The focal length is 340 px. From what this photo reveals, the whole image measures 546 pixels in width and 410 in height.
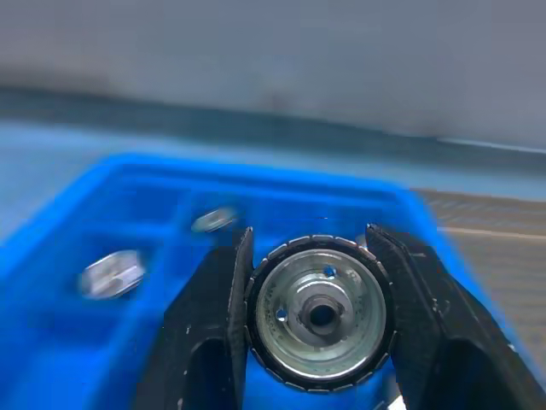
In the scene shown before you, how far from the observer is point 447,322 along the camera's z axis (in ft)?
0.199

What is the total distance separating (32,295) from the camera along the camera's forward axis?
0.493 feet

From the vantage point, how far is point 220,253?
3.25 inches

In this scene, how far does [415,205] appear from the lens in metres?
0.244

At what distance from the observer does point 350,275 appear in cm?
8.3

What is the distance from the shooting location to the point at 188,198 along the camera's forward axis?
0.252 meters

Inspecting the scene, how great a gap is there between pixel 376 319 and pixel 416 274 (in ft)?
0.052

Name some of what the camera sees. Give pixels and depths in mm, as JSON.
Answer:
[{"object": "metal roller", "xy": [320, 313], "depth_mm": 81}]

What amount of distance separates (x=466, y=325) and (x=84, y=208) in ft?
0.646

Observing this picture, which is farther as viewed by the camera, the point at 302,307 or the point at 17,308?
the point at 17,308

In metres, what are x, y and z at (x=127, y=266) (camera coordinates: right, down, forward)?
(-0.083, 0.033, 0.192)

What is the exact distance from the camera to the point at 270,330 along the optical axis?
8.2cm

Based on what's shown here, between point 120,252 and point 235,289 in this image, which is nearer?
point 235,289

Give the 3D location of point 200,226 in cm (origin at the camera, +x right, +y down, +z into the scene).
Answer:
(-5.2, 1.3, 24.1)

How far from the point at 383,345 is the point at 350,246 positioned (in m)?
0.024

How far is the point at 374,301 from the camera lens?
8.1 cm

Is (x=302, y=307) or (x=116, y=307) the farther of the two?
(x=116, y=307)

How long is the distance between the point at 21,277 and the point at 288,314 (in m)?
0.132
